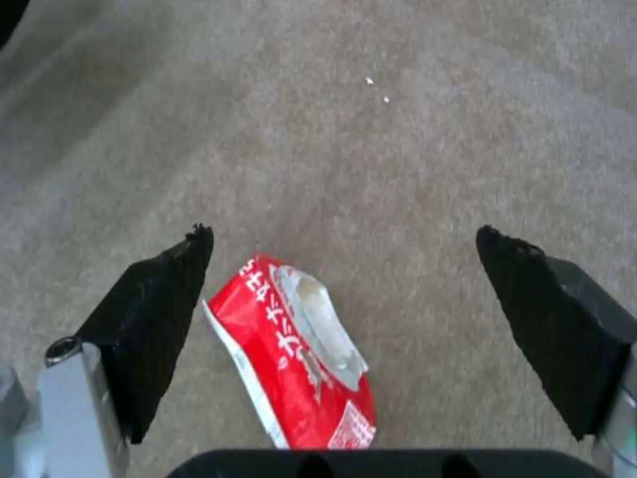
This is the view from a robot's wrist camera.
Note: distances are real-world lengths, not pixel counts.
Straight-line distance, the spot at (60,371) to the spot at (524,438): 11.7 inches.
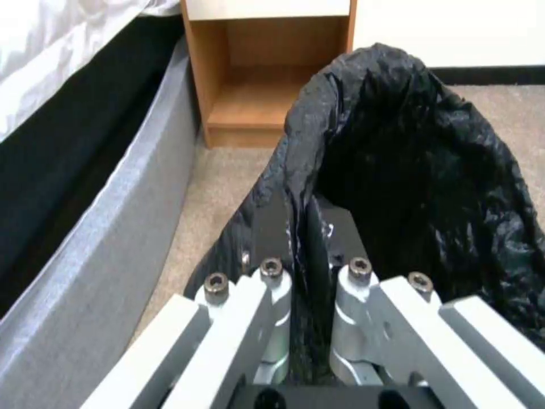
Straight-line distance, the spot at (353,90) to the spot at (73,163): 16.6 inches.
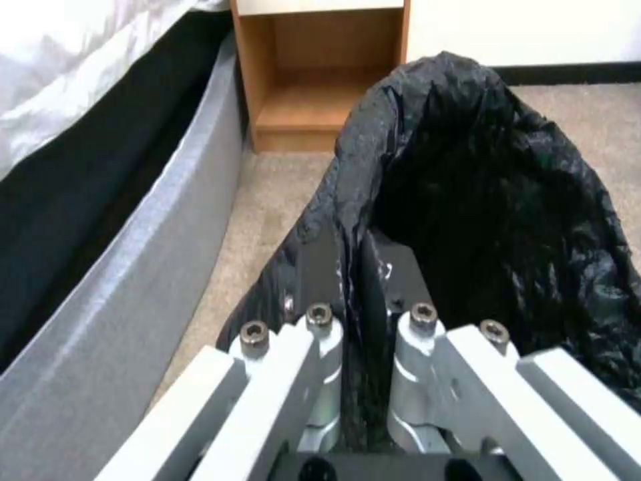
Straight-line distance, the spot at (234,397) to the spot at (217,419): 0.3 inches.
